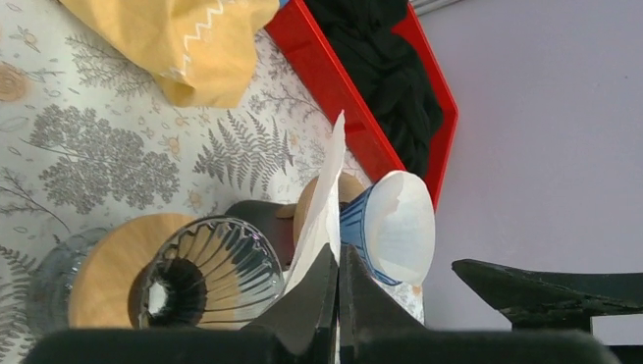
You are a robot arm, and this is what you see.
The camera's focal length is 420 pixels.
camera-to-point (15,58) distance: 13 inches.
est. distance point (81,332) to point (619,47): 36 inches.
estimated depth of point (619,47): 28 inches.
point (253,312) range from camera: 12 inches.
point (500,285) distance to camera: 10 inches.
